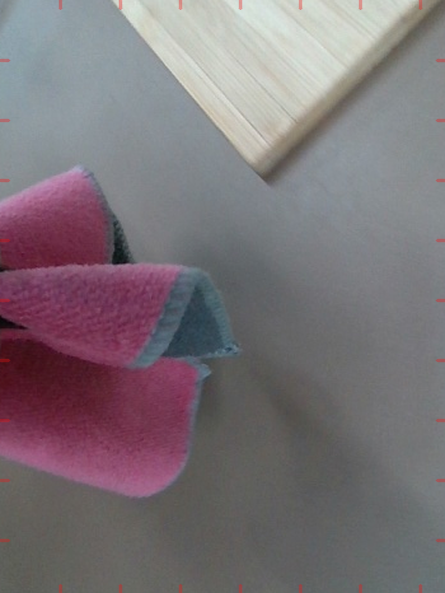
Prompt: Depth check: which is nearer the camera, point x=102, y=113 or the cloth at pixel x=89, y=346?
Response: The cloth at pixel x=89, y=346, by the look of it.

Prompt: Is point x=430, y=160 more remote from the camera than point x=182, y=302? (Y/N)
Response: Y

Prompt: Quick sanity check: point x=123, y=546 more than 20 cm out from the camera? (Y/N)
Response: Y

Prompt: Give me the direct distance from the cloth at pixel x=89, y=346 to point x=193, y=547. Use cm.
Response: About 25.9 cm apart.

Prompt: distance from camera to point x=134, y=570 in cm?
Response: Maybe 35.3 cm.

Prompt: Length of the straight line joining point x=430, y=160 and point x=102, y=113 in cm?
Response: About 30.2 cm, straight-line.

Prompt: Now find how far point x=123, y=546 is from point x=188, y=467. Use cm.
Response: My estimate is 8.7 cm.

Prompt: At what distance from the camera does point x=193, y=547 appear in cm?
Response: The depth is 33.2 cm.

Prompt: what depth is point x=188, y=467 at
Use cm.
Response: Close to 34.8 cm.

